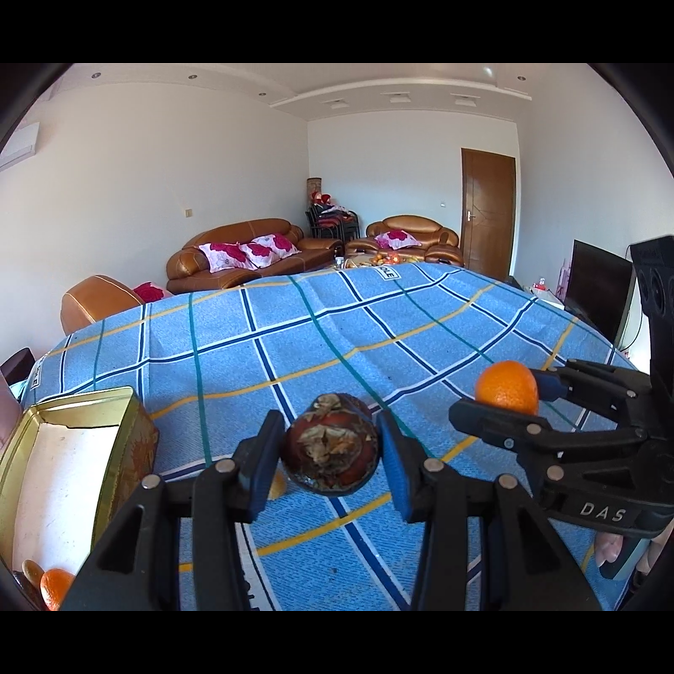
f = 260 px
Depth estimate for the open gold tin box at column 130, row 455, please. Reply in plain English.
Roughly 136 mm.
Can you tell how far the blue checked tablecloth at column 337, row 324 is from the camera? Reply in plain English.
Roughly 329 mm.
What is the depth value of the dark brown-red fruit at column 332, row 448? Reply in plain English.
Its depth is about 92 mm.
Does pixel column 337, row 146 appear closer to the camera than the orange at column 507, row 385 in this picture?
Nope
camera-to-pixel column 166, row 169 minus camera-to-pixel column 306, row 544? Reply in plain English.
It's 1599 mm farther away.
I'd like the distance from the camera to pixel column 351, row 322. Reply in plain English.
Approximately 335 mm.
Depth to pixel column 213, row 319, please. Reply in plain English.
Roughly 306 mm from the viewpoint.
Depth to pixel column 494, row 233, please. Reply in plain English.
It's about 3132 mm away.
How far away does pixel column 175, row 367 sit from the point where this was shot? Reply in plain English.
The depth is 262 mm.
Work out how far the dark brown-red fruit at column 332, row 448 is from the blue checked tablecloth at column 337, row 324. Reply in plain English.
They're about 247 mm apart.
